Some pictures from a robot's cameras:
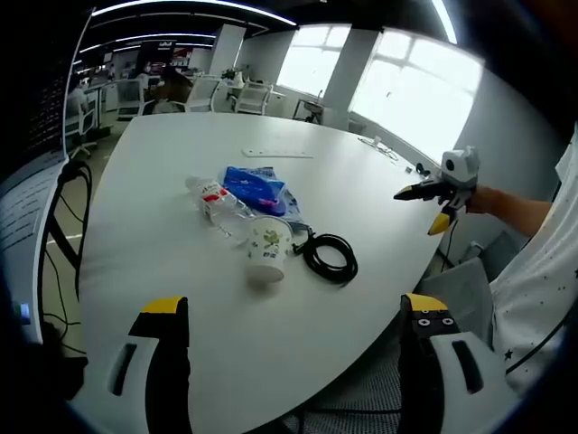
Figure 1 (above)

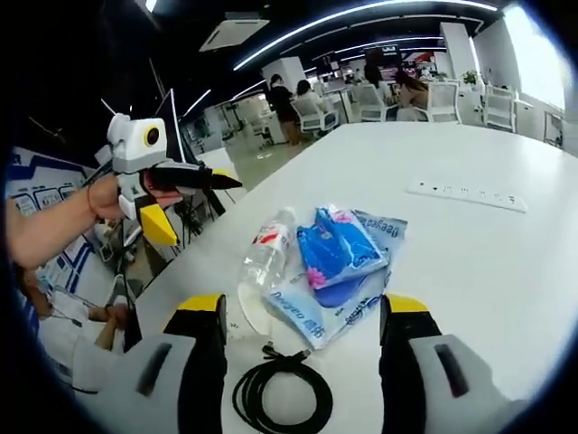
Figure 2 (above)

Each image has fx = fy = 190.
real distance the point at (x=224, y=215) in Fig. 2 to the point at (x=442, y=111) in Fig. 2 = 2239 mm
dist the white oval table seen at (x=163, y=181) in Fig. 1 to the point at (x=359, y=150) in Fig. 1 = 1119 mm
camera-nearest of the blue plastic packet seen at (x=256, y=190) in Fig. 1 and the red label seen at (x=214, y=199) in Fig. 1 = The red label
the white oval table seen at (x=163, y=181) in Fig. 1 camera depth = 356 mm
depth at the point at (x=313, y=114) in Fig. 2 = 2554 mm
